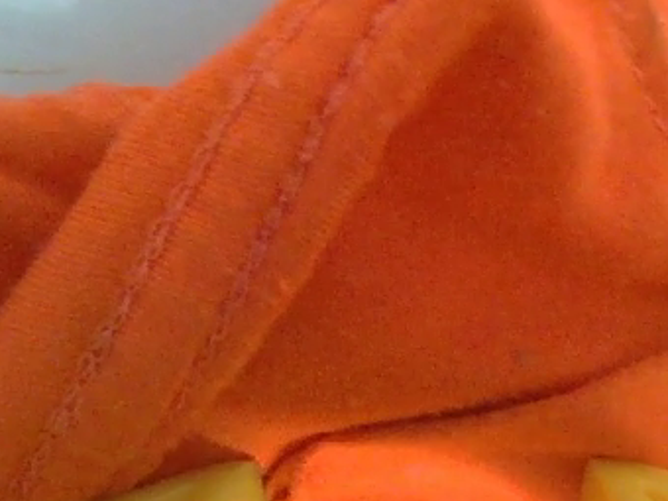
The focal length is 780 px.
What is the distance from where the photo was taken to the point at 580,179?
0.264 feet

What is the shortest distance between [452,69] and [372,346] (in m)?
0.030

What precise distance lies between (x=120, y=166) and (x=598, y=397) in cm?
5.5

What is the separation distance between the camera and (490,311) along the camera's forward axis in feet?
0.282

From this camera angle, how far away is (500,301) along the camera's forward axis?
86mm

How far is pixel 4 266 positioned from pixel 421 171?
0.043m

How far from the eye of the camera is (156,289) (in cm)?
7.1

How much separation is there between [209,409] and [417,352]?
0.023 meters

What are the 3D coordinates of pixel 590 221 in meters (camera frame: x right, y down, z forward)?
(0.028, -0.003, 0.083)

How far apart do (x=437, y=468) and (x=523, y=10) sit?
51mm

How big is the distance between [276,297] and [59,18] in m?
0.037

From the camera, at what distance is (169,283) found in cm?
7.1

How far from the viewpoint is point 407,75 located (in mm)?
72

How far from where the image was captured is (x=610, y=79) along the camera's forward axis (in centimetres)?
8.1

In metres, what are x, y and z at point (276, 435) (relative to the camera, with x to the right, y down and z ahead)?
(-0.006, 0.019, 0.083)

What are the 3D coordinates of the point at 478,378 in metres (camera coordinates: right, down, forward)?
(0.016, 0.014, 0.086)

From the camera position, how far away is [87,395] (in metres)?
0.072

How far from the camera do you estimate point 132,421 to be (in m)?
0.073
